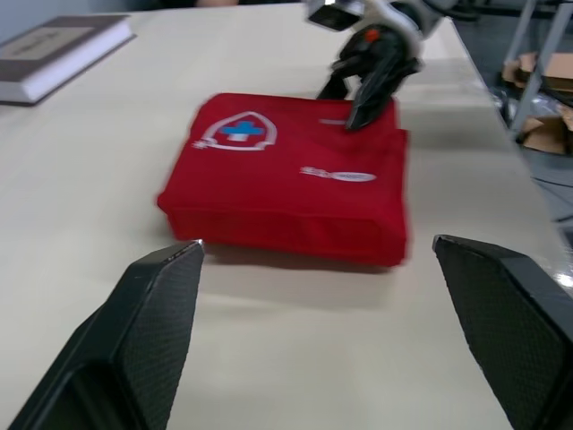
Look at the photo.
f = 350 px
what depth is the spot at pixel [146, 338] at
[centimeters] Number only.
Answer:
6.3
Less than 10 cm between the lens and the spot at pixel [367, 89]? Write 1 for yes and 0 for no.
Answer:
0
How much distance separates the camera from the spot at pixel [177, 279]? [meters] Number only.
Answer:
0.079
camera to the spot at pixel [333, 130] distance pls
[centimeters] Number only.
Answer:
28.4
